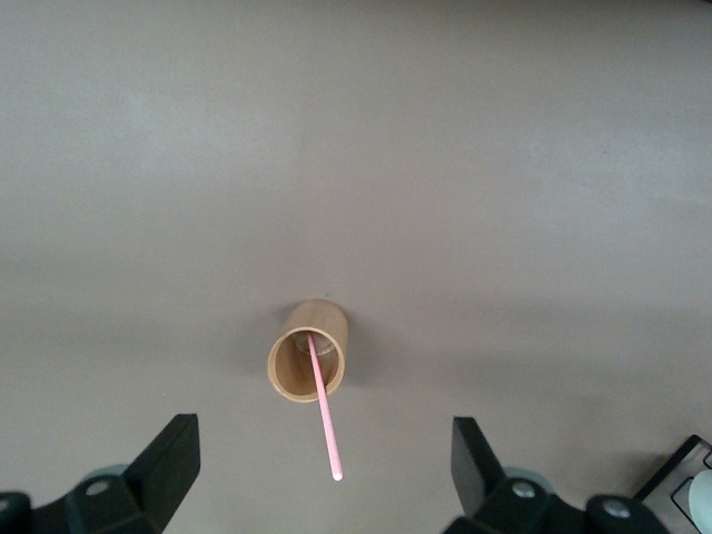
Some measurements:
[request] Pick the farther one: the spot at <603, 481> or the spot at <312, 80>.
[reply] The spot at <603, 481> sits farther back.
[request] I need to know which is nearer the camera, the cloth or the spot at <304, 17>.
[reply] I can't tell, because I don't see any cloth.
